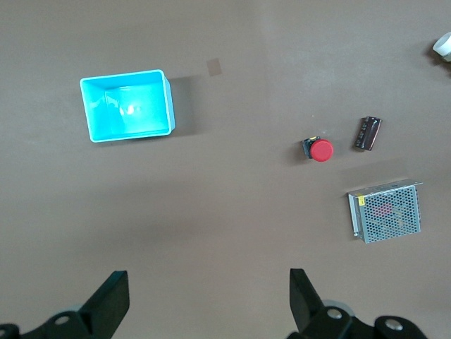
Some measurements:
In the image, to point at the red button, up or down for the end effector?
up
In this wrist-cam shot, is the red button on the left or the right side of the fingers?
right
Tell me how much farther the gripper must advance to line up with the red button. Measure in millimetres. Number only.
308
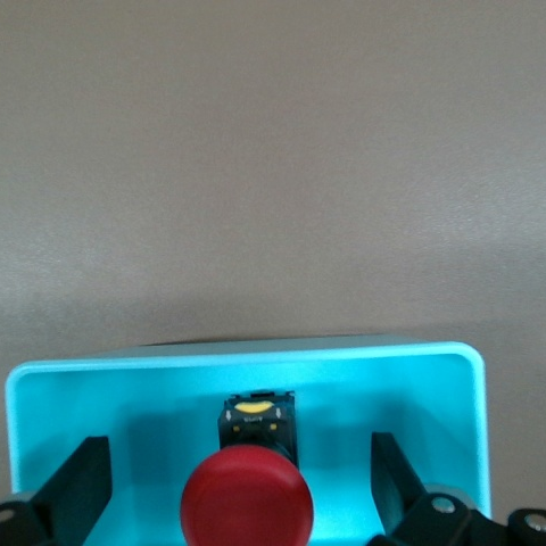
In the image, to point at the yellow button @ <246, 406>, up or down for the end effector?
up
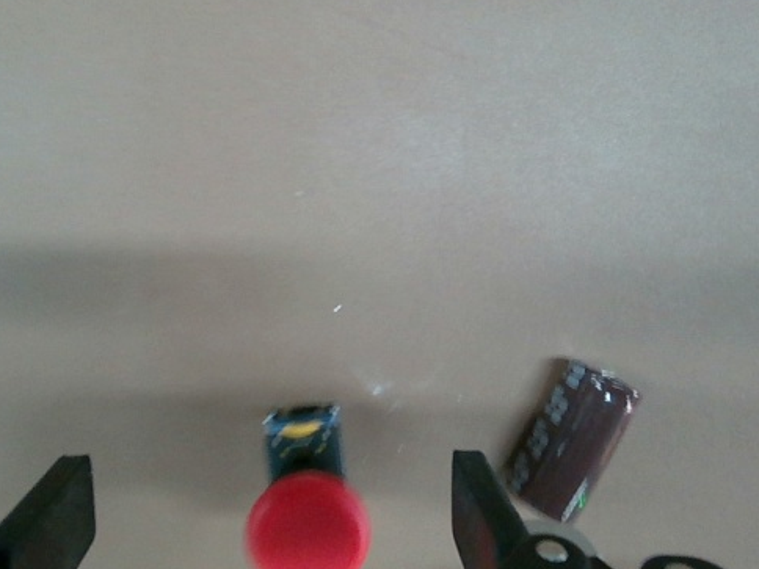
In the image, to point at the red button, up or down for the end effector?
down
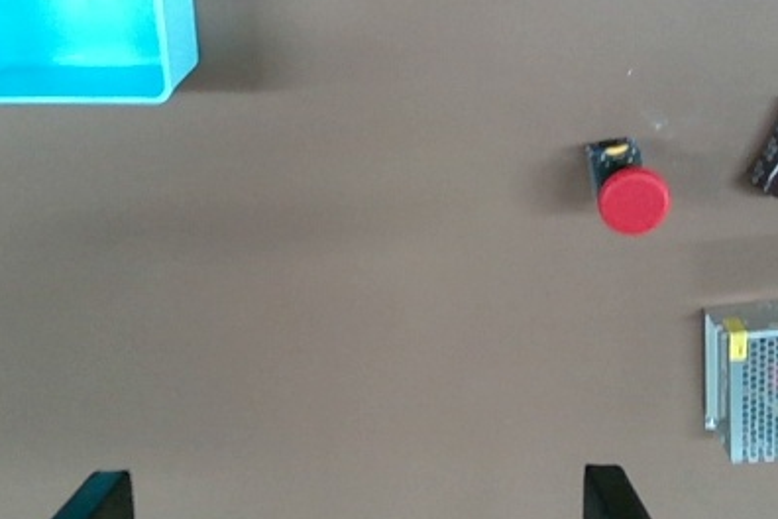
In the image, to point at the red button, up or down for the end effector?
up
